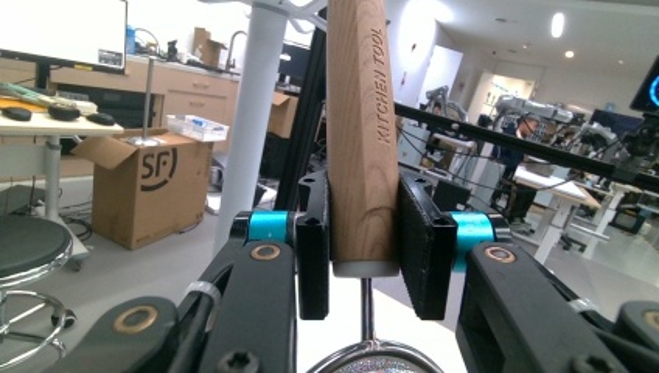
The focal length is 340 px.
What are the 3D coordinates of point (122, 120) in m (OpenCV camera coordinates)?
(-1.453, -0.463, 2.344)

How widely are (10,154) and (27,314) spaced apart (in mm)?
819

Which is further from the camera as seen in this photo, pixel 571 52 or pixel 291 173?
pixel 571 52

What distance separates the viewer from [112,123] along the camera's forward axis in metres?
1.335

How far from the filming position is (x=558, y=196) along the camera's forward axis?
2.704 m

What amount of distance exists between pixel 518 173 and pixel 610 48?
323.7cm

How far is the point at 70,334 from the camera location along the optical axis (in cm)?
114.5

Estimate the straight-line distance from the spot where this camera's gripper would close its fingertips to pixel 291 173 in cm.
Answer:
130.2

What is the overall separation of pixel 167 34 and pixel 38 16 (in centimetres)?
173.9

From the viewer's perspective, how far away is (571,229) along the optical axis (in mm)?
3772

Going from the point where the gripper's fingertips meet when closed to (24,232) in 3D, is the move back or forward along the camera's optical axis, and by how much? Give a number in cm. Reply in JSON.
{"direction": "forward", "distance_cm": 81.8}

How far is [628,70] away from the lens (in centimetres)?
447.9

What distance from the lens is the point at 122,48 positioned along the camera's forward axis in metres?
1.586

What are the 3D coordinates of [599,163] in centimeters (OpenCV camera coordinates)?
(71.1, -6.0, 88.2)

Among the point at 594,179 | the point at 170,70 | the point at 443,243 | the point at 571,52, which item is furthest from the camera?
the point at 571,52

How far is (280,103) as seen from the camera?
121.16 inches

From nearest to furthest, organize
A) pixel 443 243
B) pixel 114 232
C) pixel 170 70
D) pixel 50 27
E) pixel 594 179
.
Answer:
1. pixel 443 243
2. pixel 50 27
3. pixel 114 232
4. pixel 170 70
5. pixel 594 179

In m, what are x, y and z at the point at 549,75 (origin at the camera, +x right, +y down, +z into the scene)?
(3.160, -1.601, 4.816)

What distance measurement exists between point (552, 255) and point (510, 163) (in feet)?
3.259

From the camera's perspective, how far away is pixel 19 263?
2.685ft

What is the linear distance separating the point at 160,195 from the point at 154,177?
0.381ft

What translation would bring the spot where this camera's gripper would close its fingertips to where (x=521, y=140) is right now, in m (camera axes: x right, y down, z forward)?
(0.553, -0.142, 0.872)

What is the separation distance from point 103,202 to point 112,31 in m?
0.818

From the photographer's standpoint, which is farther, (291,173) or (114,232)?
(114,232)

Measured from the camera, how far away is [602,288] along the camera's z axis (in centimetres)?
280.1

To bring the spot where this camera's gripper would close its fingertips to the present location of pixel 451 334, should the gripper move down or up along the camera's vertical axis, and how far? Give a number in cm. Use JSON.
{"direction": "down", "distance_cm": 27.6}

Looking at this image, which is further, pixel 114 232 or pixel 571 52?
pixel 571 52
